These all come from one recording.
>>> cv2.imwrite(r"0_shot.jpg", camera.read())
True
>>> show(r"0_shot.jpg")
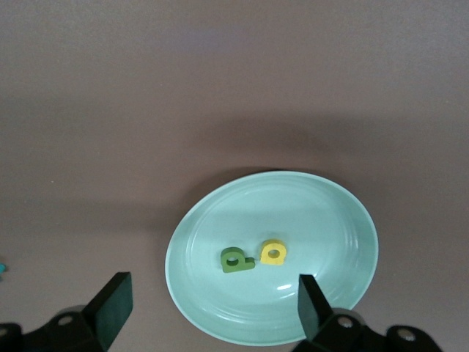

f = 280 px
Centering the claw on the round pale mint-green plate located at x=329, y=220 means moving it 101 mm to the right and 6 mm up.
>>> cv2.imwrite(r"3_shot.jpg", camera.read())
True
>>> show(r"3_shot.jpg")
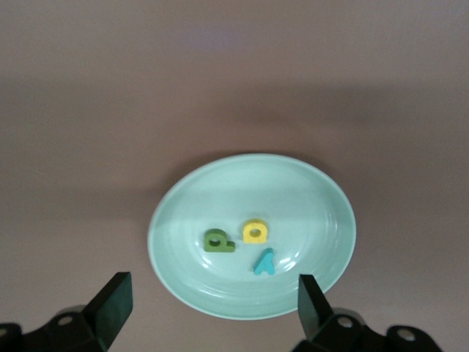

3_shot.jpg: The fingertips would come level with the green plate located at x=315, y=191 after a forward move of 107 mm.
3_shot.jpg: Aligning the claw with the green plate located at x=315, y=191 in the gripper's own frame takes 86 mm to the right and 35 mm up.
